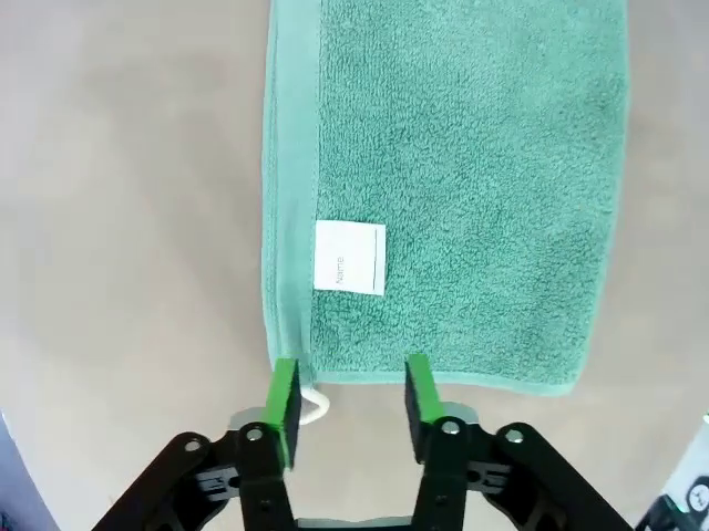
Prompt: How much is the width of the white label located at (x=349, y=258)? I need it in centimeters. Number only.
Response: 3.2

